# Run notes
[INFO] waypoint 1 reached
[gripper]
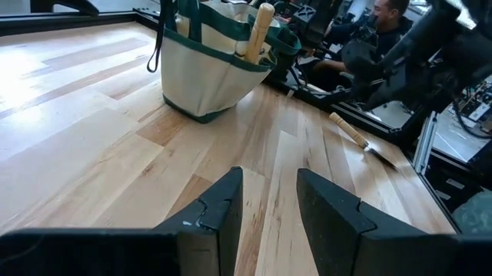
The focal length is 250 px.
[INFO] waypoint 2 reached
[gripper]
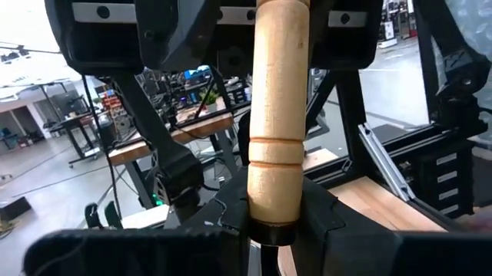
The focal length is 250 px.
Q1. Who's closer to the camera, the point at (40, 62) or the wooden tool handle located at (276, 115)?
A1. the wooden tool handle located at (276, 115)

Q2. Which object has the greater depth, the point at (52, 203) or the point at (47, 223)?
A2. the point at (52, 203)

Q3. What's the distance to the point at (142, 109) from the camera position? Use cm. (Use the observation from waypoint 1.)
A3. about 32.9 centimeters

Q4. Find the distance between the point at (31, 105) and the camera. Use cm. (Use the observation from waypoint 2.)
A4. about 453.7 centimeters

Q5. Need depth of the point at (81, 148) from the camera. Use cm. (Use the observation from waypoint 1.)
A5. about 23.7 centimeters

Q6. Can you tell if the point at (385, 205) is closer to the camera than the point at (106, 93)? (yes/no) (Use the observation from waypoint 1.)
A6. no

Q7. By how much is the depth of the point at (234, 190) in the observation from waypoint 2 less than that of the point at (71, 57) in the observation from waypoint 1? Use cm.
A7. 28.0 centimeters

